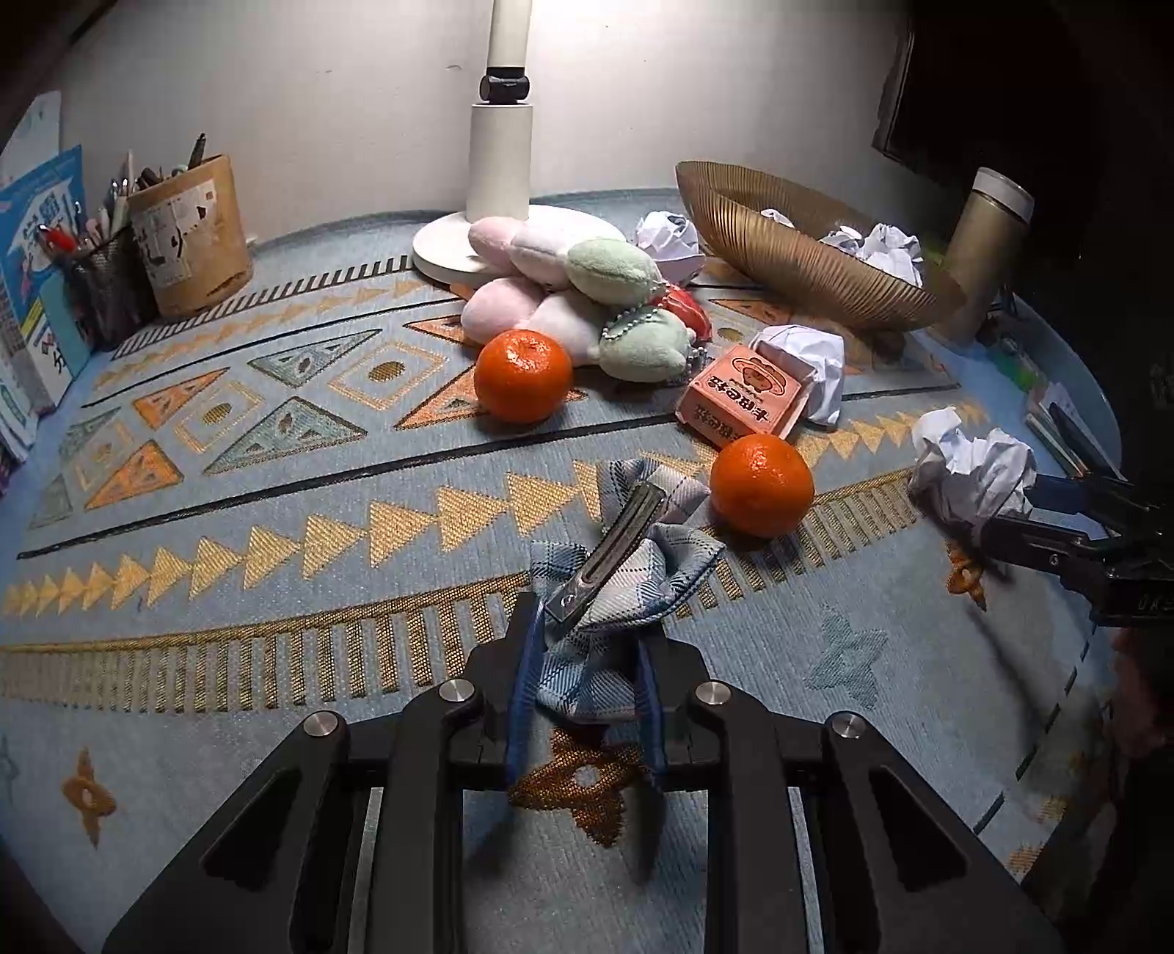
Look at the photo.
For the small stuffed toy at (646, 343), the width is 39 millimeters.
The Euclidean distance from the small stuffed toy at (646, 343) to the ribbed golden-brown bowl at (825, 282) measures 150 millimeters.
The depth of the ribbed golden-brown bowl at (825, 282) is 231 millimeters.
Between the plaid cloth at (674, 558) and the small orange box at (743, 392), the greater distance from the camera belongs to the small orange box.
